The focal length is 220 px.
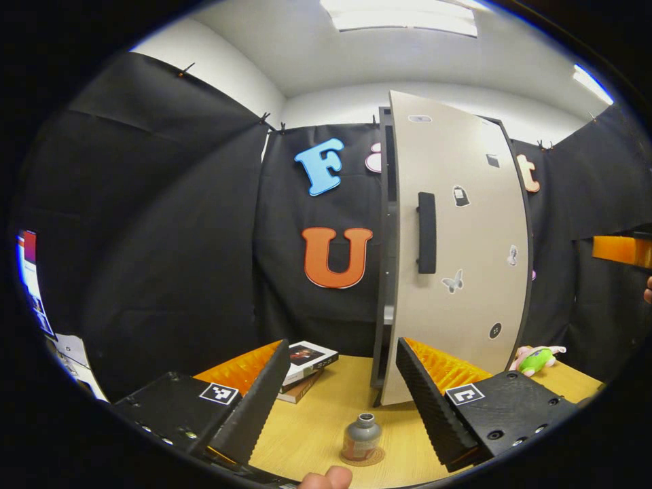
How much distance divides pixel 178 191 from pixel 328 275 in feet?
2.380

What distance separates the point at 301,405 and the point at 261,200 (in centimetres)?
97.1

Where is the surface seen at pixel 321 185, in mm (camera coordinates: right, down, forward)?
(-25, -313, 989)

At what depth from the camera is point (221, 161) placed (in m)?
0.819

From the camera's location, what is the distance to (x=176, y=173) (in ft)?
2.149

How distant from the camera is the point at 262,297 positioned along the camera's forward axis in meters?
0.976

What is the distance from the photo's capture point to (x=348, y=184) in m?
0.962

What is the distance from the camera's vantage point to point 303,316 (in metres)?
0.910

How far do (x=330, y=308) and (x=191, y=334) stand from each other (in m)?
0.604

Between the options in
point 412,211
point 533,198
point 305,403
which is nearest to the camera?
point 412,211

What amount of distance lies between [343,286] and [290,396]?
532mm

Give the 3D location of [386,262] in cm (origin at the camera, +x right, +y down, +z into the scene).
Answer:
(12.4, 4.3, 43.5)

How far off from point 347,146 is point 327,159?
0.137 m

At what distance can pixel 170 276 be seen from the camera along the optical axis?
0.646 m

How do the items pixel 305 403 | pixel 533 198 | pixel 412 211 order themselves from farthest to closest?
pixel 533 198
pixel 305 403
pixel 412 211

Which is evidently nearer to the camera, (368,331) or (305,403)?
(305,403)

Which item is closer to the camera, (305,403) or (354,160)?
(305,403)

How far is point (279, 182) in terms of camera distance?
3.388 feet

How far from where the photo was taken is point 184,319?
663 mm

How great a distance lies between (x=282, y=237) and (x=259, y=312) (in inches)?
16.68

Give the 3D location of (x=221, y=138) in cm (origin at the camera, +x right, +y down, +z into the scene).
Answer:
(-49.0, -54.3, 79.9)

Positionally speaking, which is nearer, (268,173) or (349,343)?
(349,343)

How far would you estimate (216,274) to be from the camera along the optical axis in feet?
2.647
